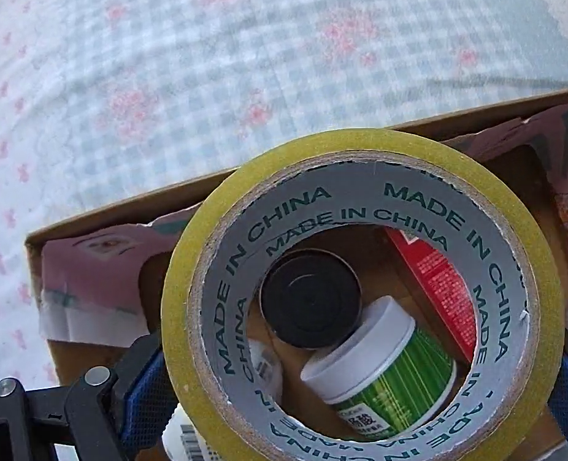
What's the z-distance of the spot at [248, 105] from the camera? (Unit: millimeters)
245 mm

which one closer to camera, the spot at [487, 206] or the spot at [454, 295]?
the spot at [487, 206]

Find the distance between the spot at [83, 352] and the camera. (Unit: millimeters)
160 mm

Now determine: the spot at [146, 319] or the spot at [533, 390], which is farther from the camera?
the spot at [146, 319]

